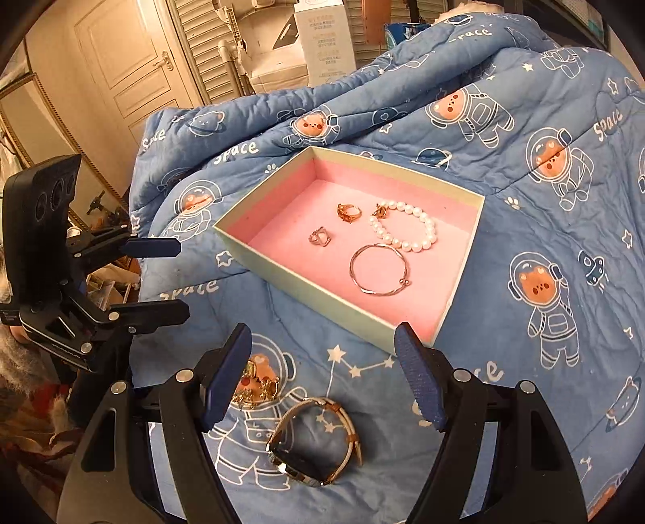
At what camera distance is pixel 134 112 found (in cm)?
138.5

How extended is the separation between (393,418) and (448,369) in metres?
0.091

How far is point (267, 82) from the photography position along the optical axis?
929mm

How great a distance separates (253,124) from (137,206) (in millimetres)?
239

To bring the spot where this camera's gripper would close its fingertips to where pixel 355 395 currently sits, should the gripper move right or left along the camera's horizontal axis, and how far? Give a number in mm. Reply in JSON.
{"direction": "right", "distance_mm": 22}

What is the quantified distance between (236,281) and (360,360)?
0.136 meters

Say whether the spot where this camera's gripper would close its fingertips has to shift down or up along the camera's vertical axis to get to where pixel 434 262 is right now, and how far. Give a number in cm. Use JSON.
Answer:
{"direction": "up", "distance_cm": 3.4}

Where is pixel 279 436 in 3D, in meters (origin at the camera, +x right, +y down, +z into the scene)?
(-0.029, 0.119, 0.135)

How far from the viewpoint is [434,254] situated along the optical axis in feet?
0.693

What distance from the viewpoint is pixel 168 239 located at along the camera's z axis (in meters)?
0.193

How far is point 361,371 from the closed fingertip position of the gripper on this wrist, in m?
0.061

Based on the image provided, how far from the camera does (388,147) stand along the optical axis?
0.320 m

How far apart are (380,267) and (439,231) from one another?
7.4cm

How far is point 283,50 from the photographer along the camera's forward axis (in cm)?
94.0

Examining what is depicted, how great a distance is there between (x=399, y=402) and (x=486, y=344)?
81 millimetres

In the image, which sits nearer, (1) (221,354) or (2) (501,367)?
(1) (221,354)

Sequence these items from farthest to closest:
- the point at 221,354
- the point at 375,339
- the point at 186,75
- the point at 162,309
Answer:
the point at 186,75 > the point at 375,339 > the point at 162,309 > the point at 221,354

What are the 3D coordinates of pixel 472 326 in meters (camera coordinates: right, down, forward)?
(0.118, 0.052, 0.163)

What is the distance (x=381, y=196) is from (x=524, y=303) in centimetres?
18.5

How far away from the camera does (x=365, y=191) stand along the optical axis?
0.270 meters

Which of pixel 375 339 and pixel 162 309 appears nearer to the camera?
pixel 162 309

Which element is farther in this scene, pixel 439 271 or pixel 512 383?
pixel 439 271

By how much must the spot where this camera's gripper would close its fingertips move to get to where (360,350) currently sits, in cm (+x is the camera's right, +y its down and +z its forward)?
(2.8, 3.0, 4.3)

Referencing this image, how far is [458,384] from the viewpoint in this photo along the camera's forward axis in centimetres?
6.6

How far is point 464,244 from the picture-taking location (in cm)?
21.2

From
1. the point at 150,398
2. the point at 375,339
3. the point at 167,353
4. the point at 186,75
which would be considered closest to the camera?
the point at 150,398

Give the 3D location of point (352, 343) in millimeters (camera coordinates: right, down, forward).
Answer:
(23, 62, 177)
